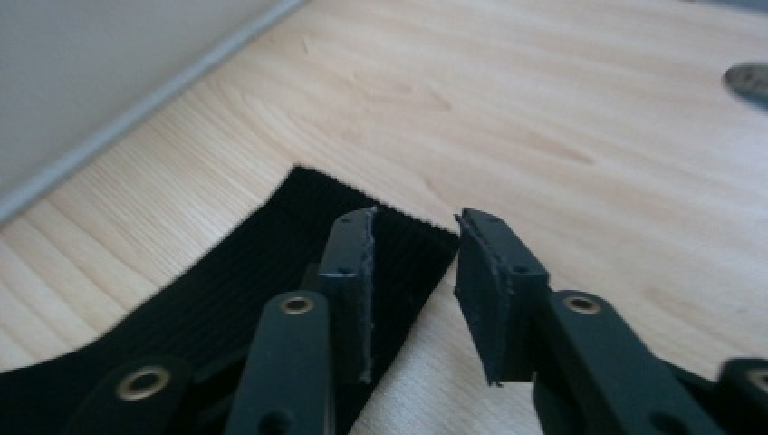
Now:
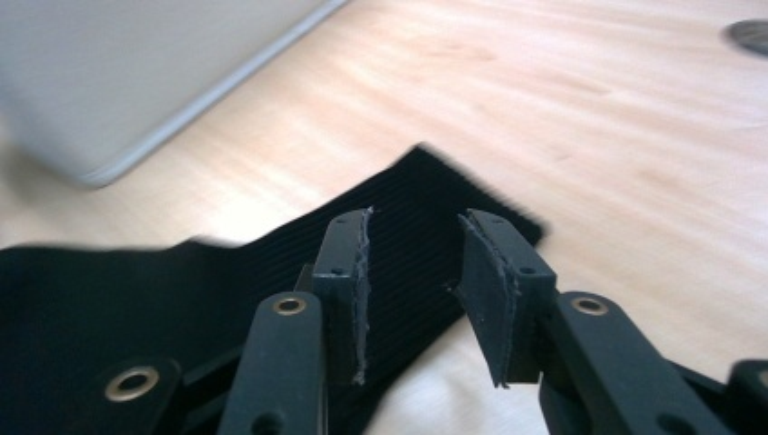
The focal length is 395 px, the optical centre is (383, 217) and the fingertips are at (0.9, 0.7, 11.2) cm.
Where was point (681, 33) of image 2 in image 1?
[675, 78]
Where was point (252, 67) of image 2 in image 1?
[137, 115]
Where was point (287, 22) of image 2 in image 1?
[188, 52]
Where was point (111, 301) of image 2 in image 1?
out of view
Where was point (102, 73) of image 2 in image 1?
out of view
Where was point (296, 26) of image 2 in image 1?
[202, 56]
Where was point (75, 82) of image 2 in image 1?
out of view
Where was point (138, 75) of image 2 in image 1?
out of view
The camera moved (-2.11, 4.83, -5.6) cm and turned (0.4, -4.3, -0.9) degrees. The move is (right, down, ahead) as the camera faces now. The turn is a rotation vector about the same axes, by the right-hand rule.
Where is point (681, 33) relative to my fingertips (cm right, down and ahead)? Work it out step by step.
Match in image 1: (675, 78)
Lens distortion: small
Corrected for the turn = (675, 78) rotated by (-0.4, 4.3, 0.9) degrees = (725, 78)
Parallax in y = 78 − 33 = 45 px
Pixels from centre = 78 − 217 = -139 px
Depth = (focal length × move down − pixels from centre × move ahead) ÷ parallax = (395 × 4.83 − (-139) × (-5.6)) ÷ 45 = (1907.85 − 778.4) ÷ 45 = 1129.45 ÷ 45 = 25.1 cm
Right of the camera ≈ 19.2 cm
Down from the camera ≈ -11.8 cm
From the fingertips = (right, down, depth) − fingertips = (19.2, -11.8, 25.1) − (0.9, 0.7, 11.2) = (18.3, -12.5, 13.9) cm
Would closing now pinch that exact spot? no
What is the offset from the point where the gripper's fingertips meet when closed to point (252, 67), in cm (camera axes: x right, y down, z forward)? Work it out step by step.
Match in image 1: (137, 115)
Lens distortion: small
Corrected for the turn = (137, 115) rotated by (-0.4, 4.3, 0.9) degrees = (178, 119)
Parallax in x = 178 − 252 = -74 px
Pixels from centre = 178 − 383 = -205 px
Depth = (focal length × move right − pixels from centre × move ahead) ÷ parallax = (395 × (-2.11) − (-205) × (-5.6)) ÷ (-74) = (-833.45 − 1148) ÷ (-74) = -1981.45 ÷ (-74) = 26.8 cm
Right of the camera = (x − centre x) × depth ÷ focal length = (252 − 383) × 26.8 ÷ 395 = -8.9 cm
Down from the camera = (y − centre y) × depth ÷ focal length = (67 − 217) × 26.8 ÷ 395 = -10.2 cm
From the fingertips = (right, down, depth) − fingertips = (-8.9, -10.2, 26.8) − (0.9, 0.7, 11.2) = (-9.8, -10.9, 15.6) cm
Would closing now pinch that exact spot? no
